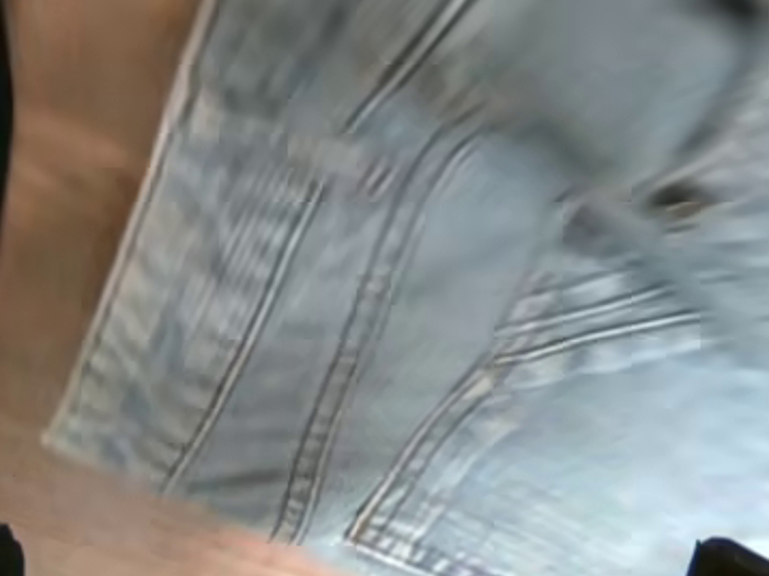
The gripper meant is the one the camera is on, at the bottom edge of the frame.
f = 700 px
If the hand keeps moving straight where it points, how far until the fingertips are level with the denim?
a. 13.0 cm
b. 20.9 cm
c. 8.1 cm
a.

Estimate how far the denim sits to the left or right of the gripper tips.
a. right: 6.8 cm
b. left: 6.8 cm
a.

